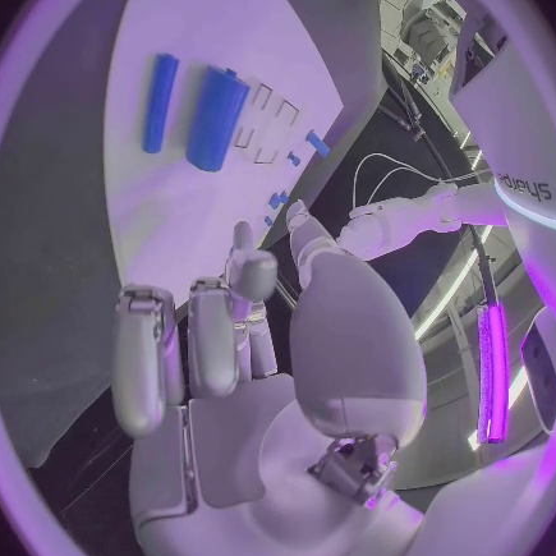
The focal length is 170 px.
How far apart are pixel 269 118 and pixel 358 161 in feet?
2.30

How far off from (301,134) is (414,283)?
3.334 ft

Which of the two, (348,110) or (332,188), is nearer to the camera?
(348,110)

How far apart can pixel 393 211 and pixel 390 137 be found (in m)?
0.45

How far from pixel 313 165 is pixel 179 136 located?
39.8cm

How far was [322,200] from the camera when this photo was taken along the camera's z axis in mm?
807

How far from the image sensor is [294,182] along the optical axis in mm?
395

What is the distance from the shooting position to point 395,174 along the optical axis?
611 mm

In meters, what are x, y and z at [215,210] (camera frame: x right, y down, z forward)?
(-0.082, -0.071, 0.213)

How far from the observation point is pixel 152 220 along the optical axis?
0.13 m

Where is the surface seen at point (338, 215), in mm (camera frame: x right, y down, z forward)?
(292, -244, 794)

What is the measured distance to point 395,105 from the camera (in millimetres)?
510

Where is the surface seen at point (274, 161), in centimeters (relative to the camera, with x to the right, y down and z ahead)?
(-0.6, -14.3, 24.4)

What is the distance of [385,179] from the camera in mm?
637

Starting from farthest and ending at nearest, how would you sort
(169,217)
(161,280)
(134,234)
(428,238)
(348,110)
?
(428,238) → (348,110) → (161,280) → (169,217) → (134,234)

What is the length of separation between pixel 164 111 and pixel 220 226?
0.19 meters

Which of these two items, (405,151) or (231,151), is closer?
(231,151)

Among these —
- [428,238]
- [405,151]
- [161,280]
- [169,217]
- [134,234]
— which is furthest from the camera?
[428,238]

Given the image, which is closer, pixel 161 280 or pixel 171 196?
pixel 171 196

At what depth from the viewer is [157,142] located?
0.263 ft

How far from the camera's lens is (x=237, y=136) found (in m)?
0.14

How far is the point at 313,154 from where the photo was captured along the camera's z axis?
0.36m

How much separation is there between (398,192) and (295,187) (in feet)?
1.78
